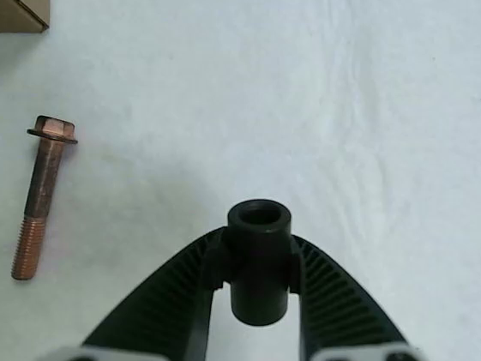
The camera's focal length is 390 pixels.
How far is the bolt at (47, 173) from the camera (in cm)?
18.0
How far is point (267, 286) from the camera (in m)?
0.127
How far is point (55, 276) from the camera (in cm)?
18.1
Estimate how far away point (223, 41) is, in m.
0.186
